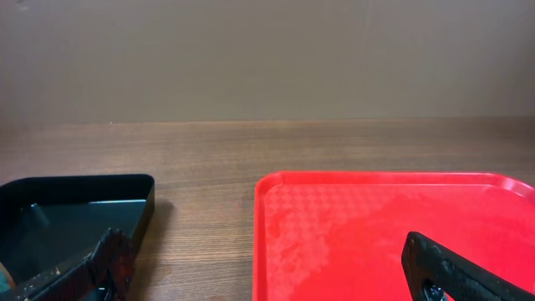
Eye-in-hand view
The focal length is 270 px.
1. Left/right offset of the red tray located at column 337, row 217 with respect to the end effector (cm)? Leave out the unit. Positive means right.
+9.0
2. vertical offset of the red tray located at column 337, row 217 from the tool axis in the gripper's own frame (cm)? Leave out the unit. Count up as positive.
-15.8
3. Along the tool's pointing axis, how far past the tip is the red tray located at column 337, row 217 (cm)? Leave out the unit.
20.6
